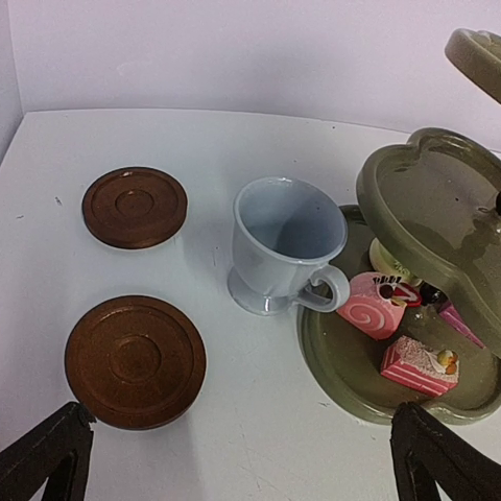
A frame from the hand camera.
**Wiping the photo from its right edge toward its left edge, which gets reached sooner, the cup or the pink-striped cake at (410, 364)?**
The pink-striped cake.

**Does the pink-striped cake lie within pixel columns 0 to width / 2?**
No.

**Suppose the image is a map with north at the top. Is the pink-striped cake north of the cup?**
No.

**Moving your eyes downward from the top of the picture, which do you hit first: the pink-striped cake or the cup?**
The cup.

